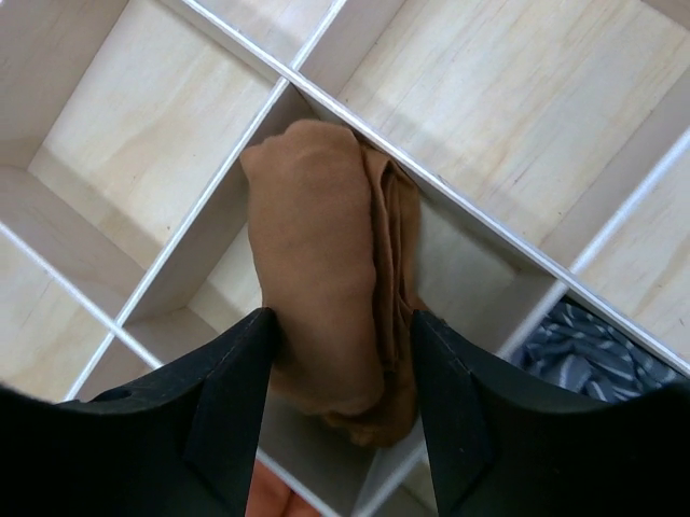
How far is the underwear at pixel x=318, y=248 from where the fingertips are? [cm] Approximately 3.0 cm.
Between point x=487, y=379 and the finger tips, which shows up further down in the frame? Point x=487, y=379.
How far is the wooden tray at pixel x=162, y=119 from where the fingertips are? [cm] Approximately 12.3 cm.
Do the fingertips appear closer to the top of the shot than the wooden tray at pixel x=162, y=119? No.
